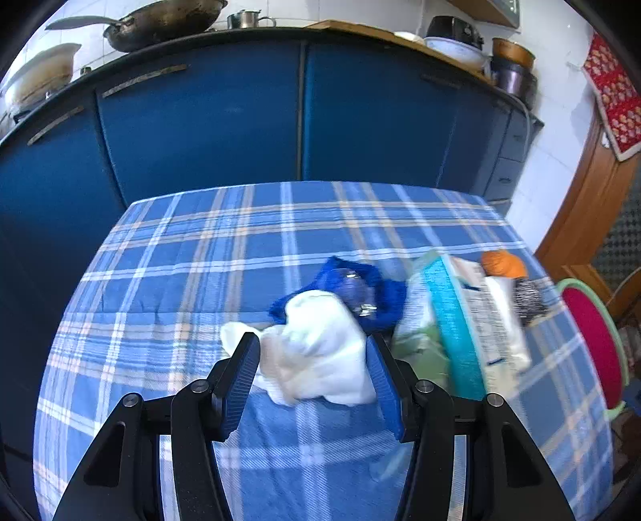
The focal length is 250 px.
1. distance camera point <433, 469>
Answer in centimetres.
4 cm, roughly.
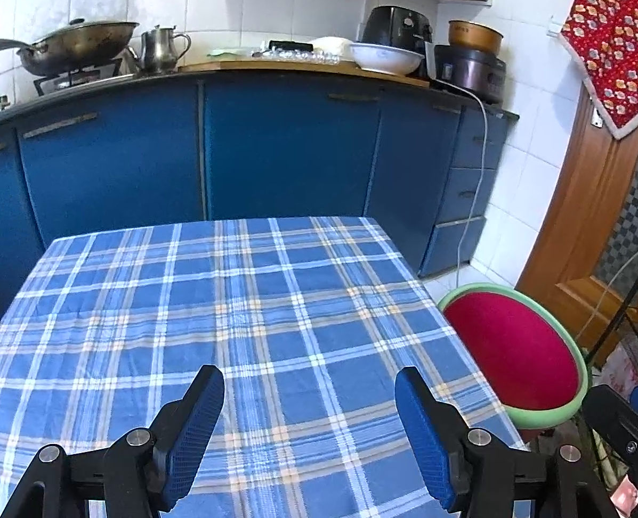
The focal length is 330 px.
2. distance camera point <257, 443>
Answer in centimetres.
22 cm, roughly.
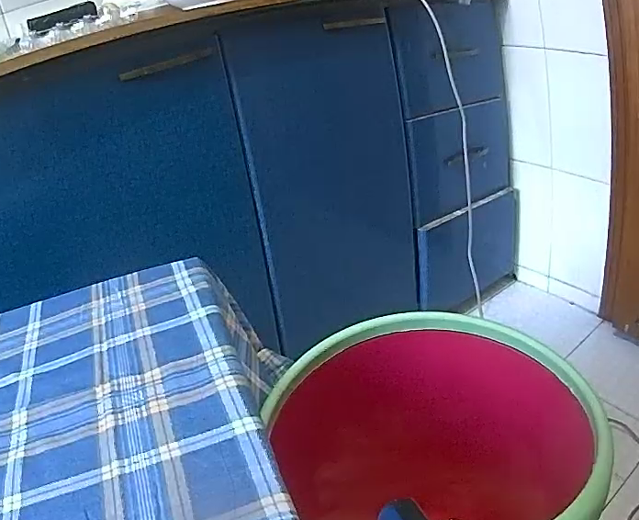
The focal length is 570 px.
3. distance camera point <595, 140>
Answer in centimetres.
121 cm, roughly.
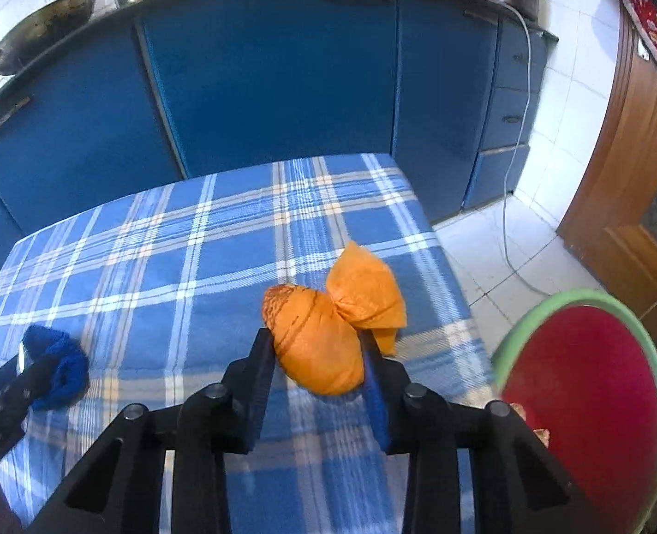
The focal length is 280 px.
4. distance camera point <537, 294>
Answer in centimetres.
77 cm, roughly.
